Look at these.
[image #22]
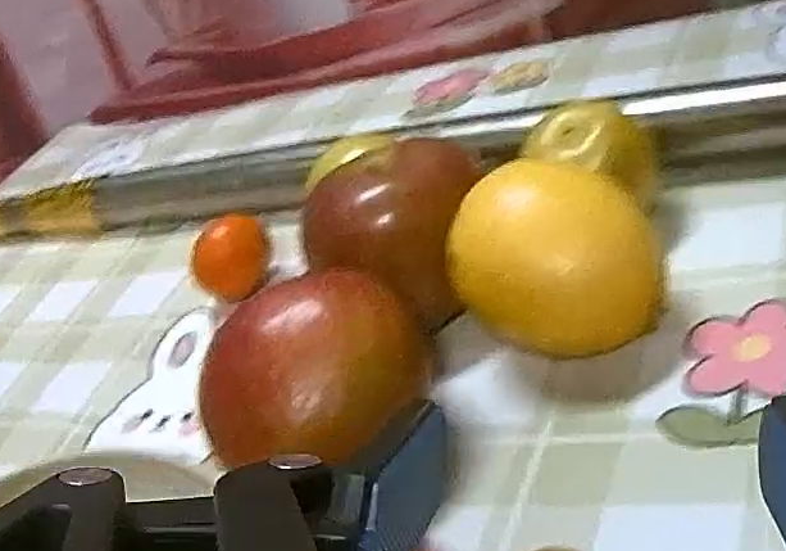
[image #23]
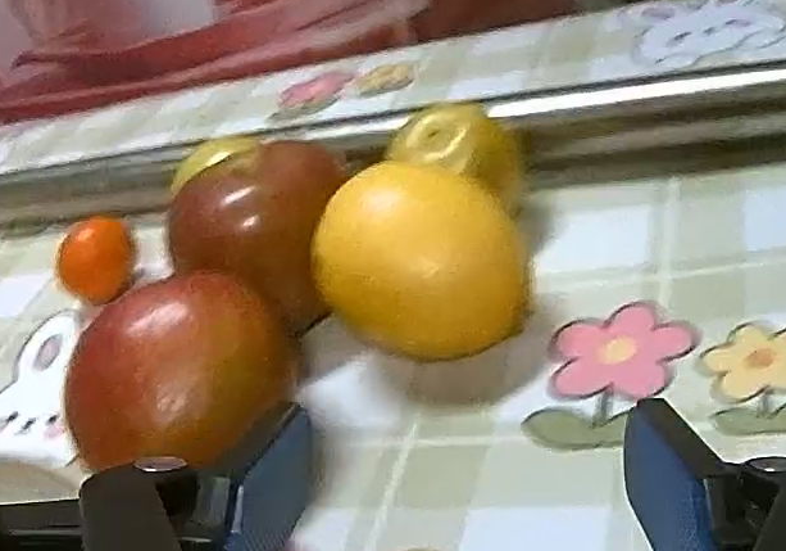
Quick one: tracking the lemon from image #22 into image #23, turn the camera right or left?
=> Left
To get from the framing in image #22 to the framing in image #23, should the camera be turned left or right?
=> Right
